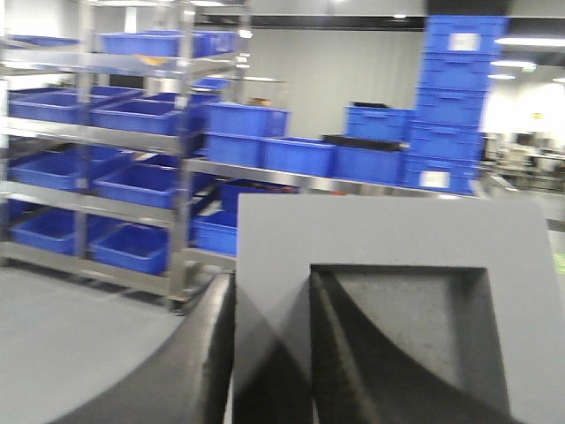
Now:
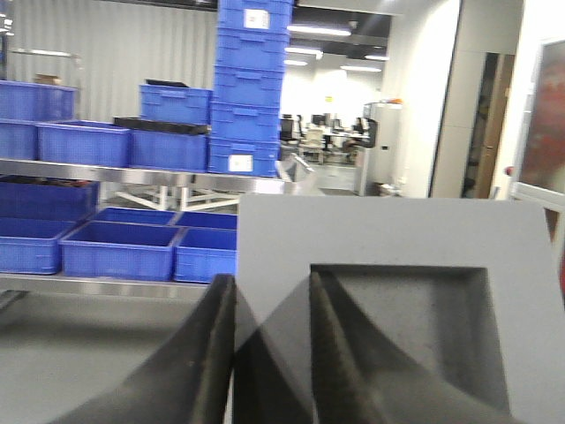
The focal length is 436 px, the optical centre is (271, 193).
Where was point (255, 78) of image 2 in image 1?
[457, 97]
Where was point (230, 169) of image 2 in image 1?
[425, 184]
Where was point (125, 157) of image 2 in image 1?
[329, 169]
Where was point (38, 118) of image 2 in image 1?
[262, 135]
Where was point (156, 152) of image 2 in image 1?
[355, 165]
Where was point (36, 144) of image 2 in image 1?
[261, 155]
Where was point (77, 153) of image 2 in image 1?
[291, 163]
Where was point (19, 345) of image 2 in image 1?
hidden
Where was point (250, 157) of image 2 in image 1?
[446, 174]
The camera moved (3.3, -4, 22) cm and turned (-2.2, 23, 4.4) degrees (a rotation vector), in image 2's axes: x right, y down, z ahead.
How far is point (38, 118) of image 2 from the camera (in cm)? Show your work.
Same point in image 1: (262, 135)
Lens distortion: small
Without the rotation = (262, 135) rotated by (2.2, -23, -4.4) degrees = (69, 119)
Parallax in x = 69 − 38 = 31 px
Pixels from centre = 69 − 271 = -202 px
Depth = (focal length × move right − pixels from centre × move ahead) ÷ parallax = (436 × 3.3 − (-202) × 22) ÷ 31 = (1438.8 − (-4444)) ÷ 31 = 5882.8 ÷ 31 = 189.8 cm
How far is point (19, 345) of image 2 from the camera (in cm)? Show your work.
Same point in image 1: hidden, so can't triangulate
Depth by eye ≈ 199.6 cm
